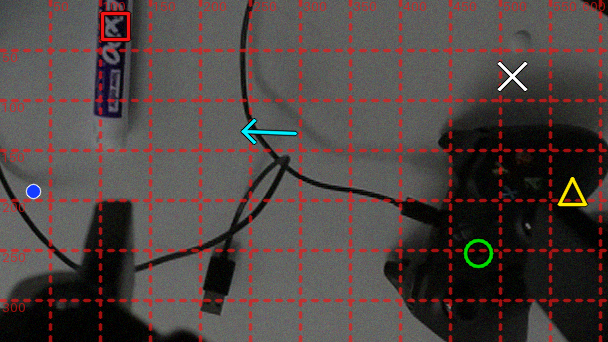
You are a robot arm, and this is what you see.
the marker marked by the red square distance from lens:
0.362 m.
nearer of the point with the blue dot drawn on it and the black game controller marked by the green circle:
The point with the blue dot drawn on it.
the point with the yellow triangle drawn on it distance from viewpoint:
0.445 m.
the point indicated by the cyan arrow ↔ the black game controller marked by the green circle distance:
0.153 m.
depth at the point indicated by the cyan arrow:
0.411 m.
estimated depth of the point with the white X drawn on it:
0.459 m.
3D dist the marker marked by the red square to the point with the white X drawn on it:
0.237 m.
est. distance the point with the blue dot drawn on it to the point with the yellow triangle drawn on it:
0.301 m.
